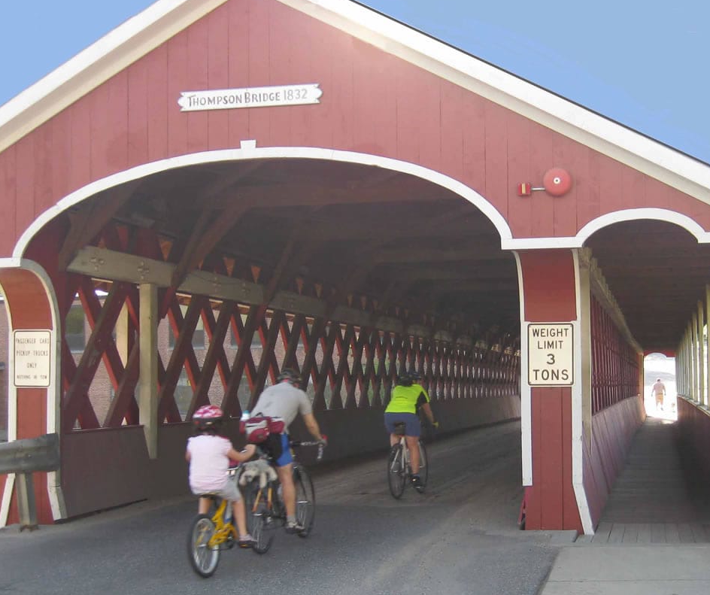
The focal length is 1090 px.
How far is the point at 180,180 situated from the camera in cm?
1253

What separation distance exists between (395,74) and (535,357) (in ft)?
9.35

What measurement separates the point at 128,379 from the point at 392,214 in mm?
4818

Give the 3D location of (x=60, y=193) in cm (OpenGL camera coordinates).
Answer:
(-280, 99, -1035)

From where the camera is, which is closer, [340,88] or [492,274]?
[340,88]

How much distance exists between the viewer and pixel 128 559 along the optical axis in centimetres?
856

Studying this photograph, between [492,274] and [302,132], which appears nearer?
[302,132]

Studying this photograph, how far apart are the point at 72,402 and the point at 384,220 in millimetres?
6025

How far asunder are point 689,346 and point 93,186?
24.1m

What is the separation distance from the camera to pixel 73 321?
153 feet

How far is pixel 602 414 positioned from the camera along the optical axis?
15140 millimetres

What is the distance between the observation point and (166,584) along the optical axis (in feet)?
24.9

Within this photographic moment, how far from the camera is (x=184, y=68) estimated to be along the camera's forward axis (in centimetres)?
1021

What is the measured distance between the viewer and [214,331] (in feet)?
48.9

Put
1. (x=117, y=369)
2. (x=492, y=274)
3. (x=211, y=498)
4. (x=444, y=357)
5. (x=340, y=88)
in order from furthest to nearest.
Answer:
(x=444, y=357) > (x=492, y=274) > (x=117, y=369) > (x=340, y=88) > (x=211, y=498)

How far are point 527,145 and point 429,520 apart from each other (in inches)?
150

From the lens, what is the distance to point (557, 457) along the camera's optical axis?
975 centimetres

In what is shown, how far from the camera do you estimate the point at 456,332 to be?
31.4 meters

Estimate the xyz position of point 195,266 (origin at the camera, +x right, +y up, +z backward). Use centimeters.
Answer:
(-195, 38, -1326)

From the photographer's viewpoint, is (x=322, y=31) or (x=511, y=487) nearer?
(x=322, y=31)

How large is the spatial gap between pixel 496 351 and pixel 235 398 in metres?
26.1

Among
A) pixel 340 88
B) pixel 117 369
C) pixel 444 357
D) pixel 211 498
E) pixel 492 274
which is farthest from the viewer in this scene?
pixel 444 357

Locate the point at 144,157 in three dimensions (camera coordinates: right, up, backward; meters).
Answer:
(-1.97, 1.31, -10.18)
